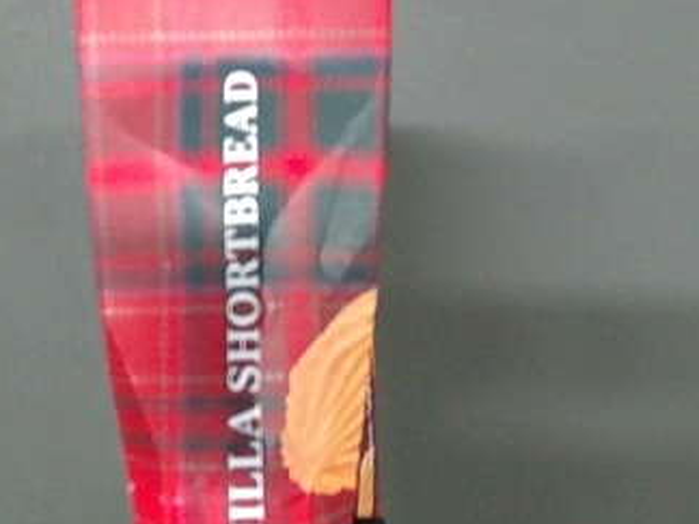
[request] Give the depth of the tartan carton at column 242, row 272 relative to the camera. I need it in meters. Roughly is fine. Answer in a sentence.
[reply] From the lens, the tartan carton at column 242, row 272 is about 0.09 m away.
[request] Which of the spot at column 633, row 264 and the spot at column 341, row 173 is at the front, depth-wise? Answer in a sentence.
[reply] Of the spot at column 633, row 264 and the spot at column 341, row 173, the camera is closer to the spot at column 341, row 173.
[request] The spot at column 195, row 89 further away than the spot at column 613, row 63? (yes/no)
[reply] No.
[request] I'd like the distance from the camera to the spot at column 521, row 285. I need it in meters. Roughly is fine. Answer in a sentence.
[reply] The image puts the spot at column 521, row 285 at a depth of 0.30 m.
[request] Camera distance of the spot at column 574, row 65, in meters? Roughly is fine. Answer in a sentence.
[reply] The distance from the camera to the spot at column 574, row 65 is 0.29 m.
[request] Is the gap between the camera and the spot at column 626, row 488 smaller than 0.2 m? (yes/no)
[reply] No.
